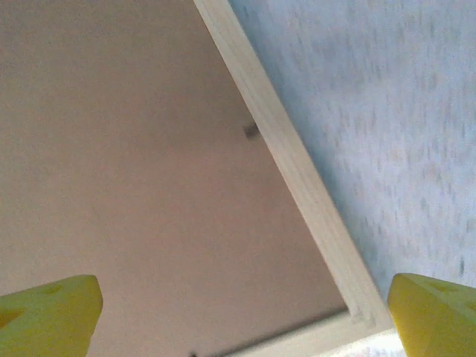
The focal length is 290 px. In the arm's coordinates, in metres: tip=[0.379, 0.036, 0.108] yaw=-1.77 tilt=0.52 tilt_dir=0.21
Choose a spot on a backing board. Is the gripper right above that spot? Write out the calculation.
Backing board: at (111, 149)
Going straight down, the gripper lands at: (276, 237)
Gap right in the image ≈ -0.120 m
Gap up in the image ≈ 0.060 m
Image right, in the arm's axes = (cos(yaw), sin(yaw)) = (cos(-1.77), sin(-1.77)) = (-0.198, -0.980)
Image up, in the arm's axes = (-sin(yaw), cos(yaw)) = (0.980, -0.198)
Move = gap right × image right + gap up × image up = -0.120 × (-0.198, -0.980) + 0.060 × (0.980, -0.198) = (0.083, 0.106) m
Goal = tip + move = (0.379, 0.036) + (0.083, 0.106) = (0.462, 0.142) m
Length of the move = √(0.083² + 0.106²) = 0.135 m
Lined up (within 0.02 m)? 0.135 ≥ 0.02, so no
